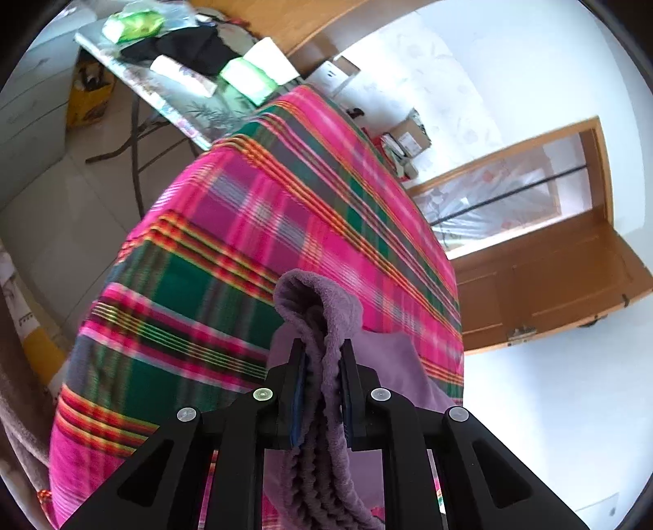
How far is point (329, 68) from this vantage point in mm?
968

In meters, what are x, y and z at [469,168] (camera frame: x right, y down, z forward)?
(0.869, -0.670, 1.229)

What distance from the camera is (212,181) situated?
0.634 feet

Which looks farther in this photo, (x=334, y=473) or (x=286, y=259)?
(x=286, y=259)

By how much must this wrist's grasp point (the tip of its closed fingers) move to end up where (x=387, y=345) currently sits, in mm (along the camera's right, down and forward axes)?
(81, 50, 183)

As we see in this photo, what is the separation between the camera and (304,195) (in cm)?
28.4

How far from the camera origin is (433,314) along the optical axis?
0.51 meters

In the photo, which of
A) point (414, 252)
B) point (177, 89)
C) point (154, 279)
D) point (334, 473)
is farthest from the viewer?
point (414, 252)

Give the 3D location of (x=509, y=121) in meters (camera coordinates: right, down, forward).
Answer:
(1.034, -0.892, 0.919)

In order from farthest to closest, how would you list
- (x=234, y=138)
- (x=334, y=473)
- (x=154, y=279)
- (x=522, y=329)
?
(x=522, y=329), (x=234, y=138), (x=154, y=279), (x=334, y=473)

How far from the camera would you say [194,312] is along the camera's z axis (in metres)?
0.16

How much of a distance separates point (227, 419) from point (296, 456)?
0.126 ft

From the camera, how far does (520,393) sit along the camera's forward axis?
3.378 ft

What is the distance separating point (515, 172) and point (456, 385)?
5.407ft

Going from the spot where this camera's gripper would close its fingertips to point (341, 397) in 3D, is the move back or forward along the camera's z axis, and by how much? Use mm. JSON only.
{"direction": "back", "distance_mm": 42}

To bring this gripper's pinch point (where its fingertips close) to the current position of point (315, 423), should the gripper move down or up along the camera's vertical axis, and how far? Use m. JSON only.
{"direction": "down", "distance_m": 0.026}

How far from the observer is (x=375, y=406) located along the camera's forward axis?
0.07 m

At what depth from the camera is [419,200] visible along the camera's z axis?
1.77 meters

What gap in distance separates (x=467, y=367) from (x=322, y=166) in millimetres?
1641

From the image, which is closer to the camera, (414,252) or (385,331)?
(385,331)

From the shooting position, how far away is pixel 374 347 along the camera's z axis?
292mm

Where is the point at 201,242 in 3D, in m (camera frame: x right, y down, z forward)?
(-0.094, -0.029, 0.174)

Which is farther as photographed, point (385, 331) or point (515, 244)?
point (515, 244)

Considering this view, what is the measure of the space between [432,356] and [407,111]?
131.0cm

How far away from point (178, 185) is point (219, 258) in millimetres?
78

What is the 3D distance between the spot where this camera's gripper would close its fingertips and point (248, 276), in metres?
0.10

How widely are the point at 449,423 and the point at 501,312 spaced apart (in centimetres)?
155.9
